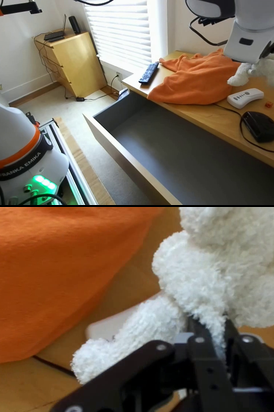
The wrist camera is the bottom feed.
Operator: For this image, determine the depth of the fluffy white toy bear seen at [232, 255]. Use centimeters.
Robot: Approximately 13.5 cm.
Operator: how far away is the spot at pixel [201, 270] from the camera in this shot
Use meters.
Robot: About 0.141 m.
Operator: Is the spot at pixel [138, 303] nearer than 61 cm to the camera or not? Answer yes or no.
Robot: Yes
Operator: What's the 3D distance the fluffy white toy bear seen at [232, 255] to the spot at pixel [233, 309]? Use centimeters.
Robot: 3.0 cm or so.
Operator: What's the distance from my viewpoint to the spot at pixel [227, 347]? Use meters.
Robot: Roughly 0.136 m.
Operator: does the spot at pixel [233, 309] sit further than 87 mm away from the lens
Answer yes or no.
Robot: Yes
